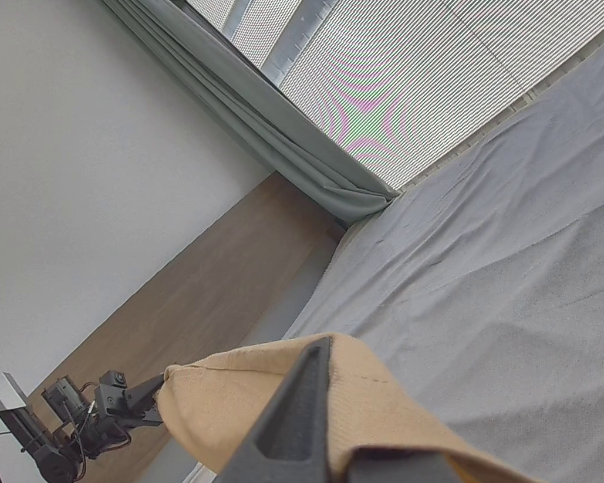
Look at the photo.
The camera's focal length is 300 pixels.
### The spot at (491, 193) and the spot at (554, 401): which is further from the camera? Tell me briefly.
Looks like the spot at (491, 193).

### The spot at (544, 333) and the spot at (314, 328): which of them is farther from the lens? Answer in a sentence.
It would be the spot at (314, 328).

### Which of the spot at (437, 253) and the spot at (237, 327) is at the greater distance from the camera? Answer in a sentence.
The spot at (237, 327), it's more distant.

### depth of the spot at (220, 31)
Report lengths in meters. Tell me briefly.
Roughly 1.327 m from the viewpoint.

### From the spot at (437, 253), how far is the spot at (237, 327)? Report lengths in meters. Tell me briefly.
roughly 0.761 m

